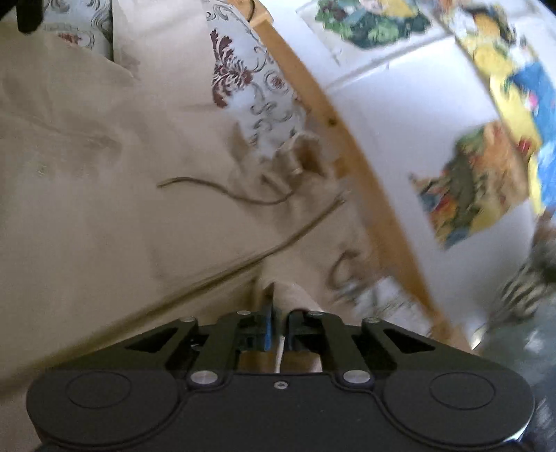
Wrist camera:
Prompt: does the spot at pixel <63, 286> sit further than 16 cm away from the lens
Format: JSON
Response: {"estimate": false}

Prompt: What's the camera depth reading for the spot at pixel <469, 204> in centimetres? Format: JSON
Response: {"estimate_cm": 57.5}

Prompt: How far off is the spot at pixel <308, 82> from whoever took this picture in centimetres? Format: JSON
Response: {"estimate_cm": 55.2}

Prompt: Which of these is closer to the viewer: the spot at pixel <82, 131> or the spot at pixel <266, 126>? Format: JSON
Response: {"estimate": "spot at pixel <82, 131>"}

Prompt: The spot at pixel <133, 315> is how far from the camera in centimetres? Format: JSON
Response: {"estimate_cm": 13.7}

